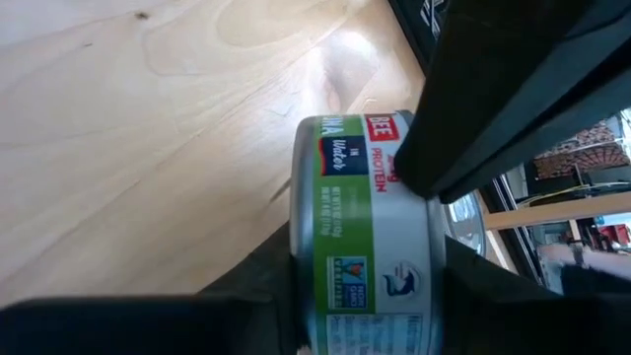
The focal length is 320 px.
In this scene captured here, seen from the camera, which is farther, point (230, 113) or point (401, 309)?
point (230, 113)

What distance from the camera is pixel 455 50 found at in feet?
0.200

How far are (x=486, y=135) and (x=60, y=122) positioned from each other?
3.59 inches

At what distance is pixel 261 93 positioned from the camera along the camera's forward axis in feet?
0.401

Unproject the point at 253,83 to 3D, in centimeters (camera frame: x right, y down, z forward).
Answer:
(-2.3, -3.5, 12.1)

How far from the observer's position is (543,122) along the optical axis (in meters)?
0.062

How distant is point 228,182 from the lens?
0.100 meters

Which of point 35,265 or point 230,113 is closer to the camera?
point 35,265

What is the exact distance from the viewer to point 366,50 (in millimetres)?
203

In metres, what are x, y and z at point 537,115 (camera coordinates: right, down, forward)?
(0.044, -0.012, 0.063)

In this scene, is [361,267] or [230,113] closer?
[361,267]

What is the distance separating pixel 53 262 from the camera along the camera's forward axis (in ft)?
0.211

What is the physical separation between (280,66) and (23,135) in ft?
0.299

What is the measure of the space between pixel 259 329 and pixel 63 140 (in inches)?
2.38

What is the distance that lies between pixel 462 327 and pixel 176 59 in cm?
10.3

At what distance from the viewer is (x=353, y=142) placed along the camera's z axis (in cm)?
8.0

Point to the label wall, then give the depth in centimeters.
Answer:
(360, 217), 6.9 centimeters

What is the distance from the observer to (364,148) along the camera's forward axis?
0.079m
